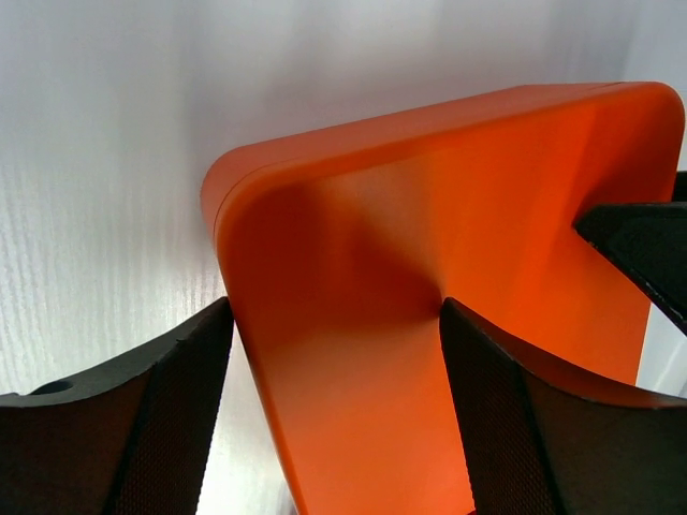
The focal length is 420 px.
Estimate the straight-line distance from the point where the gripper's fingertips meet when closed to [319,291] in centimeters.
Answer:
3.0

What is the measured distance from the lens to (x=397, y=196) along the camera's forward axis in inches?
4.68

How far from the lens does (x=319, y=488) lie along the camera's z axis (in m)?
0.15

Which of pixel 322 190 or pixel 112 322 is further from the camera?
pixel 112 322

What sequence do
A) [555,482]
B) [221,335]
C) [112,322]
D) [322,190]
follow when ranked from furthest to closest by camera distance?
[112,322], [221,335], [322,190], [555,482]

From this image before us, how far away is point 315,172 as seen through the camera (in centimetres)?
11.0

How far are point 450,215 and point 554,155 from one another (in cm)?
4.1

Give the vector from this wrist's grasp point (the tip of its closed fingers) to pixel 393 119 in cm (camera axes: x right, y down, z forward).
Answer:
(2.2, -7.1, 0.9)

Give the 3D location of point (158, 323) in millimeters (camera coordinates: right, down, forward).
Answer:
(-76, 26, 172)

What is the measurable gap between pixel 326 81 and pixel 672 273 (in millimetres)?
138

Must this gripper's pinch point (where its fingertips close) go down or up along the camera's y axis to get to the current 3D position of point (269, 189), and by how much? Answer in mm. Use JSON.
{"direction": "up", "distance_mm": 36}

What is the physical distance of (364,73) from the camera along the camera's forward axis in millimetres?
167

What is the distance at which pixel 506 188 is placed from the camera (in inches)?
5.19

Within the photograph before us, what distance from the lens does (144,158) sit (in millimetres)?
149

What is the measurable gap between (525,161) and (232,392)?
157 mm

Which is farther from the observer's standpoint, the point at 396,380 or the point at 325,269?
the point at 396,380

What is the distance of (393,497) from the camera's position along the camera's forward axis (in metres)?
0.16

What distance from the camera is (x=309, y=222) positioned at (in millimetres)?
113

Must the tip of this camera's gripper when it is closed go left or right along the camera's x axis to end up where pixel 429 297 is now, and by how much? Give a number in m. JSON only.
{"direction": "right", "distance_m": 0.031}

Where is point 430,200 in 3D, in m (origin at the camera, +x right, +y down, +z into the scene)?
(0.025, -0.017, 0.123)

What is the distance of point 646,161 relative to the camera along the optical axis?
0.495 feet

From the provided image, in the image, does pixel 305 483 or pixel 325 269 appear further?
pixel 305 483

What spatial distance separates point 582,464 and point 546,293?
10.2 cm

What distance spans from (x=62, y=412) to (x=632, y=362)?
21.9 cm

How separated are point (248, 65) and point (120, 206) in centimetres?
6.9

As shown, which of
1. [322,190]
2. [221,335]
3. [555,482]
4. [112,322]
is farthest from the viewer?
[112,322]

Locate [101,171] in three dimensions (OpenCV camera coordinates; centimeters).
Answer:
(-8.4, -3.1, 14.5)
